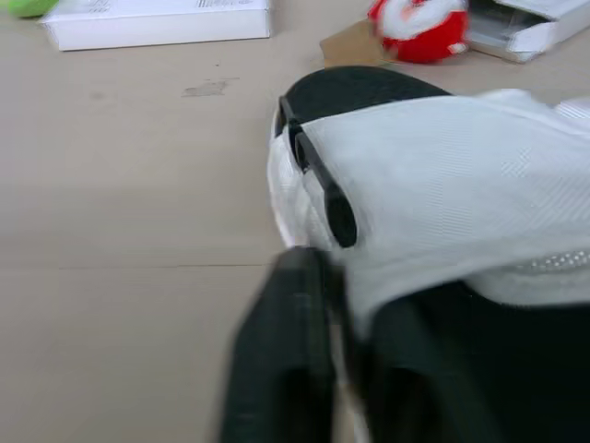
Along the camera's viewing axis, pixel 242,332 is 63 mm out.
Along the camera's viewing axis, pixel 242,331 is 63 mm out.
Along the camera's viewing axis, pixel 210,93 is 249 mm out.
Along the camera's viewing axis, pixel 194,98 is 247 mm out.
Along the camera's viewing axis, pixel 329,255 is 80 mm out.
